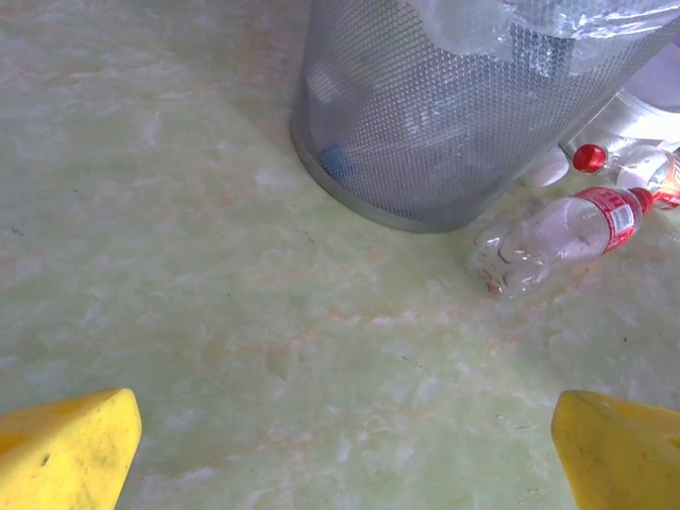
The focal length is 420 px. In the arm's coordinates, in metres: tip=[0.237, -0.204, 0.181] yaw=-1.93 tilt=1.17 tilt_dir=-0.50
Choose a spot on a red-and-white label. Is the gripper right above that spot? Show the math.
Red-and-white label: pixel (617, 211)
Spot straight below the gripper: (248, 483)
Gap right in the picture ≈ 0.278 m
Gap up in the picture ≈ 0.215 m
Picture right, in the arm's axes = (cos(yaw), sin(yaw)) = (cos(-1.93), sin(-1.93)) = (-0.352, -0.936)
Picture up, in the arm's axes = (-sin(yaw), cos(yaw)) = (0.936, -0.352)
Move = gap right * picture right + gap up * picture up = 0.278 * (-0.352, -0.936) + 0.215 * (0.936, -0.352) = (0.103, -0.336) m
New position = tip + move = (0.237, -0.204) + (0.103, -0.336) = (0.340, -0.540) m
Length of the move = sqrt(0.103^2 + (-0.336)^2) = 0.351 m
Lined up (within 0.02 m)? 0.351 >= 0.02, so no
